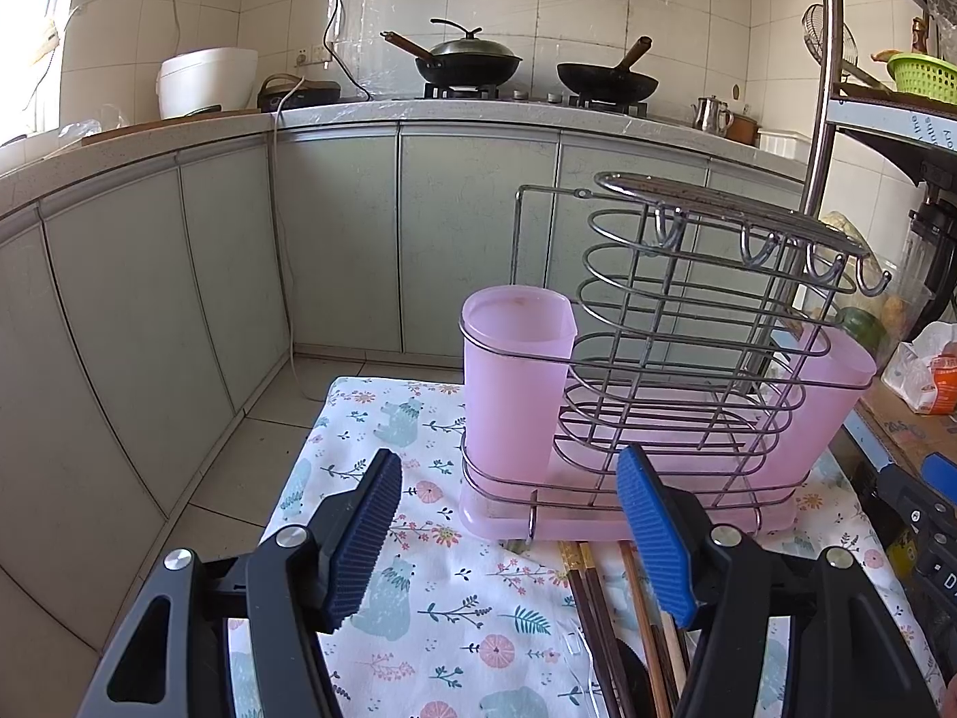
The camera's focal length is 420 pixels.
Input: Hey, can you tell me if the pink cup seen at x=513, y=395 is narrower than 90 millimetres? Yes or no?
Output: yes
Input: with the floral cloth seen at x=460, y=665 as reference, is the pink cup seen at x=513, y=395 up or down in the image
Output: up
